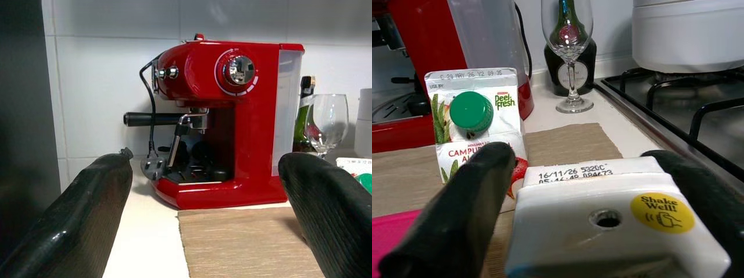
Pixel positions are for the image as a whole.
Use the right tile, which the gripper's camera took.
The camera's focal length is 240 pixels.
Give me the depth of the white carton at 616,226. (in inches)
Approximately 2.3 inches.
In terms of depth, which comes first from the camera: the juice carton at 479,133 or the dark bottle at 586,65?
Looks like the juice carton.
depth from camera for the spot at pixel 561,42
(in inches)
Looks like 13.3 inches.
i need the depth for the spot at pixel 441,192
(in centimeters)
Close to 6.4 centimeters.
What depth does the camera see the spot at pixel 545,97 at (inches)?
Estimated at 17.2 inches.
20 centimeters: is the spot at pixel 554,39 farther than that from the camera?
Yes
